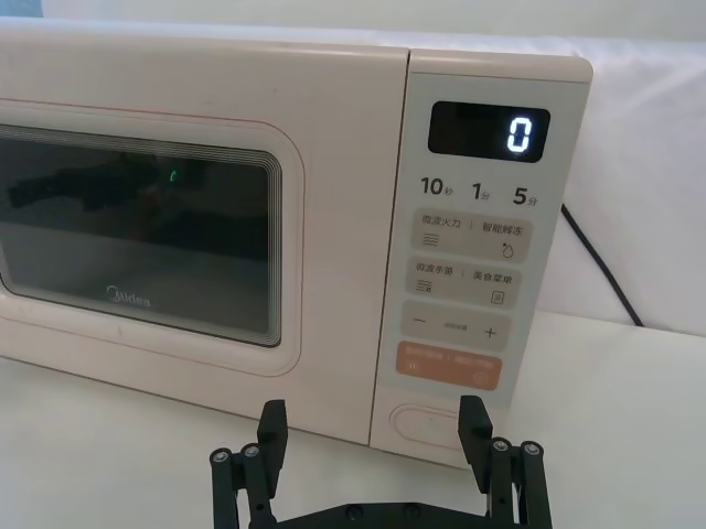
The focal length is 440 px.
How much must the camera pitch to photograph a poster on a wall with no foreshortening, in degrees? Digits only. 23
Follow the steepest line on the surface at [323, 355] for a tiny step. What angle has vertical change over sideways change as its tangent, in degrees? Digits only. 89
